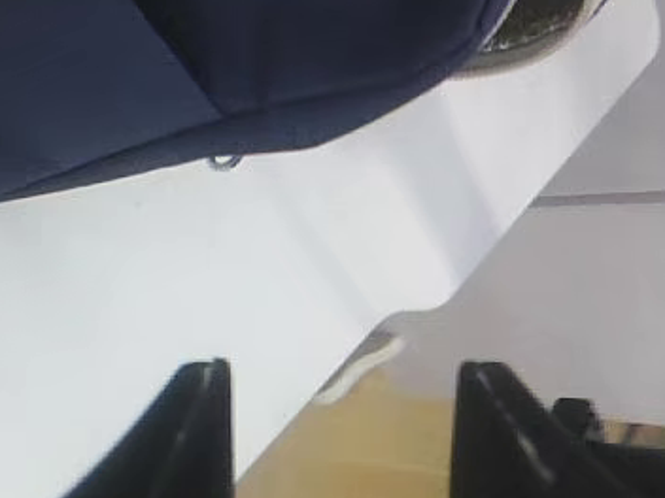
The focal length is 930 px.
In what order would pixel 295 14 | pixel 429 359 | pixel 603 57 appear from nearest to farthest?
pixel 295 14, pixel 603 57, pixel 429 359

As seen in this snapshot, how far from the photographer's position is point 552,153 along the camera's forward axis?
596 millimetres

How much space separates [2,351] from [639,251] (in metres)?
0.902

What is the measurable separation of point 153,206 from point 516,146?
279mm

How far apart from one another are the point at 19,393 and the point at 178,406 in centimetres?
23.1

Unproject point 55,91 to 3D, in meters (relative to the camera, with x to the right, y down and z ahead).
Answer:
(-0.069, -0.039, 0.230)

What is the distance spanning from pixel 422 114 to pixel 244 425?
0.631 ft

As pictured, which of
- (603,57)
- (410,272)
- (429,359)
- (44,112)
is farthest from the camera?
(429,359)

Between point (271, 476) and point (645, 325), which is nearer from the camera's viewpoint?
point (645, 325)

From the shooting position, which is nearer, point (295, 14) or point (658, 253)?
point (295, 14)

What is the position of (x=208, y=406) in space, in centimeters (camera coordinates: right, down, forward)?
(-1.4, 1.7, 10.3)

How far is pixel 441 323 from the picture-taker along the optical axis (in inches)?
55.69

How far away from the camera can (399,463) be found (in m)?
1.774

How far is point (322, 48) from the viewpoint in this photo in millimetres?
198

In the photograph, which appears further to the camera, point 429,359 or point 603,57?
point 429,359

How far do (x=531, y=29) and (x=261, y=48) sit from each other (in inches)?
3.45

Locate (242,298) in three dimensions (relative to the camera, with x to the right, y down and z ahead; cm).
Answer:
(-3.8, 2.1, 39.0)

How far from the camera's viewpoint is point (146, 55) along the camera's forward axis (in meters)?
0.211

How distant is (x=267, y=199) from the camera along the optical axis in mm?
402

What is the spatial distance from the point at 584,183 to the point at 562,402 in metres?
0.454

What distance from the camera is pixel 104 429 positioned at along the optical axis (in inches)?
13.39

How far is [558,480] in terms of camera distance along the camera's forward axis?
0.089m

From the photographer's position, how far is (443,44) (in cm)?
18.7
